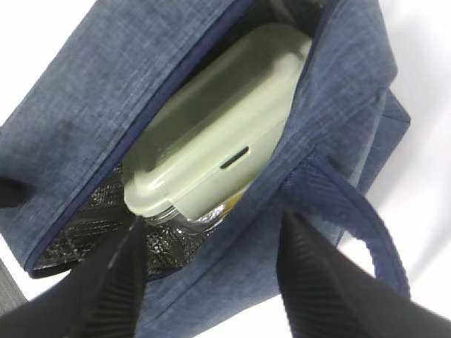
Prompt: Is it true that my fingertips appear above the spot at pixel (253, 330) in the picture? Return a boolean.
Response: true

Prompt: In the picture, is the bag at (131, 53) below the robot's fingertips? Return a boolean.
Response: false

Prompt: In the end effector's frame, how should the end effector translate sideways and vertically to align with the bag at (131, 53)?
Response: left: 1.2 in, then up: 2.1 in

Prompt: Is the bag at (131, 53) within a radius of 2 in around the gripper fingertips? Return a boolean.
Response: false

